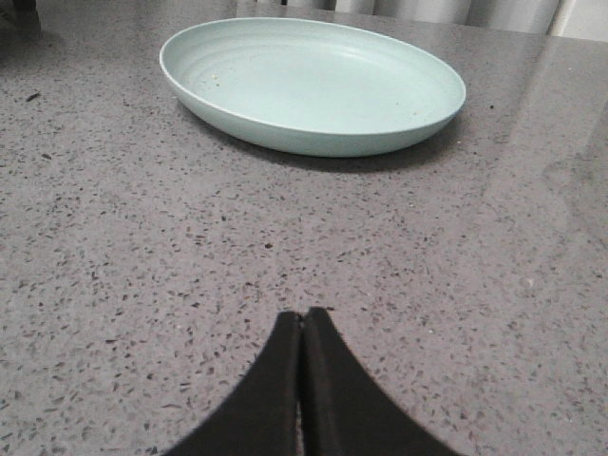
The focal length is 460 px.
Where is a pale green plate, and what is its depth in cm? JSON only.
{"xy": [309, 87], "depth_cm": 34.5}
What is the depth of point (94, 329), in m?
0.160
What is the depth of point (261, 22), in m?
0.384
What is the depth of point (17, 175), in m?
0.226
